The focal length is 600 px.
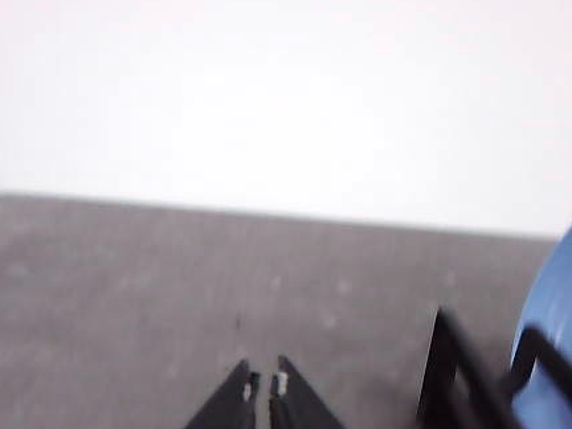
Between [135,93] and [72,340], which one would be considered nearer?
[72,340]

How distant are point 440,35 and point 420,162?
0.144 metres

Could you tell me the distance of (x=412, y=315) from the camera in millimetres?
530

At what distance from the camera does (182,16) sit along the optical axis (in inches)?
26.64

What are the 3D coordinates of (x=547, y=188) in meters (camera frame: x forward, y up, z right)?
(0.733, 0.030, 0.311)

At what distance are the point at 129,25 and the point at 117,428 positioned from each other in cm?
48.0

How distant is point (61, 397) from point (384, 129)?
47.9 centimetres

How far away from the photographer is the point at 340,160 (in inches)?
28.65

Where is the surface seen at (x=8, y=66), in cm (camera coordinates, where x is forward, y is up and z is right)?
(69.9, 17.2, -32.3)

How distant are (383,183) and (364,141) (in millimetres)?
57

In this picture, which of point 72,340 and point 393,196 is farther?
point 393,196

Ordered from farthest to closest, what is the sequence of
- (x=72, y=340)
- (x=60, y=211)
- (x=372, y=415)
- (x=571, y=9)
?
1. (x=60, y=211)
2. (x=571, y=9)
3. (x=72, y=340)
4. (x=372, y=415)

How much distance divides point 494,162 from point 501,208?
0.195ft

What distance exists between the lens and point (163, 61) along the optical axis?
69.4 centimetres

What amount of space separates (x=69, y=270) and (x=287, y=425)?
50.5 centimetres

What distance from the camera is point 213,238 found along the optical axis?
2.204ft

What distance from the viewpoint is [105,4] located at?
67.4cm

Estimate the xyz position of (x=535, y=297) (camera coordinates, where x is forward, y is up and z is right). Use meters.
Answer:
(0.397, -0.054, 0.162)

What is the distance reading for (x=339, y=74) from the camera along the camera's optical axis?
69.5cm

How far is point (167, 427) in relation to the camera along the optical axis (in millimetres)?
357

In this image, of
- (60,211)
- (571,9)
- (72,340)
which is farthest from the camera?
(60,211)

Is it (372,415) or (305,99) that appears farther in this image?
(305,99)

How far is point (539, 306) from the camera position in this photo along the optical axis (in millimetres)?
394
